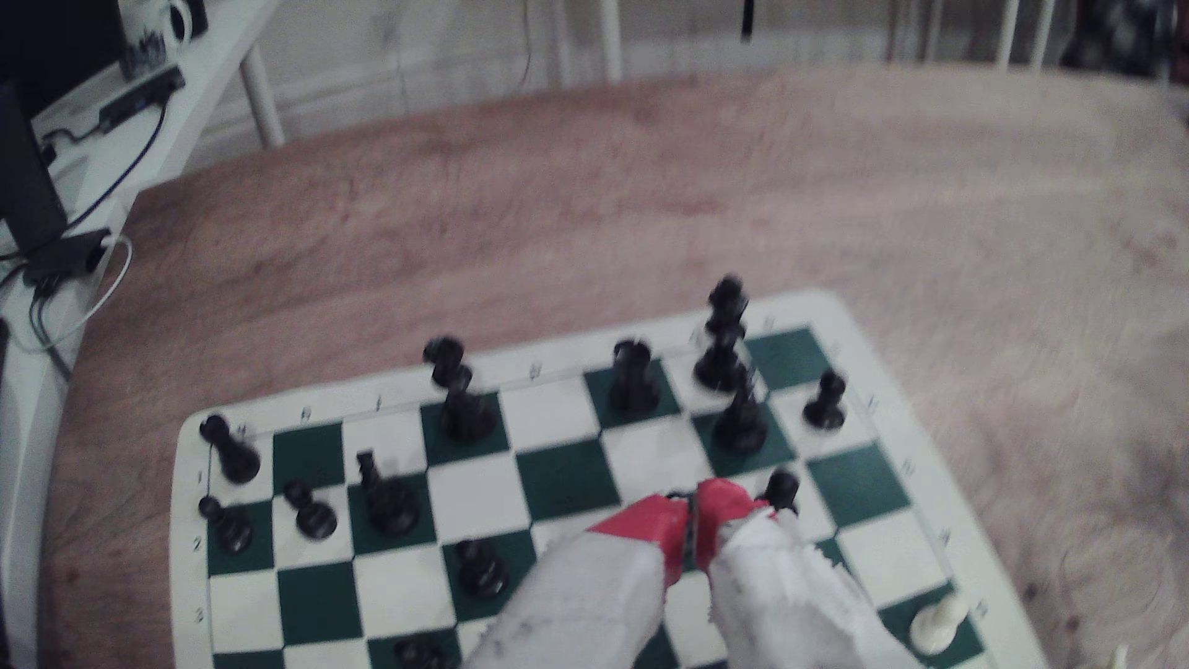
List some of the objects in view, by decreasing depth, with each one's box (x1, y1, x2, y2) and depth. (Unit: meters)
1. black chess piece: [694, 274, 749, 392], 0.316 m
2. black chess piece: [609, 340, 660, 414], 0.310 m
3. black chess piece: [803, 369, 846, 431], 0.305 m
4. black chess piece: [440, 365, 497, 443], 0.302 m
5. black chess piece: [713, 369, 769, 455], 0.298 m
6. black chess piece: [199, 414, 261, 484], 0.289 m
7. black chess piece: [423, 336, 466, 388], 0.277 m
8. black chess piece: [283, 479, 337, 541], 0.273 m
9. black chess piece: [357, 451, 419, 537], 0.272 m
10. black chess piece: [198, 496, 254, 556], 0.269 m
11. green and white chessboard: [170, 292, 1047, 669], 0.269 m
12. black chess piece: [758, 467, 800, 514], 0.262 m
13. black chess piece: [455, 540, 508, 599], 0.260 m
14. white chess pawn: [909, 593, 969, 656], 0.235 m

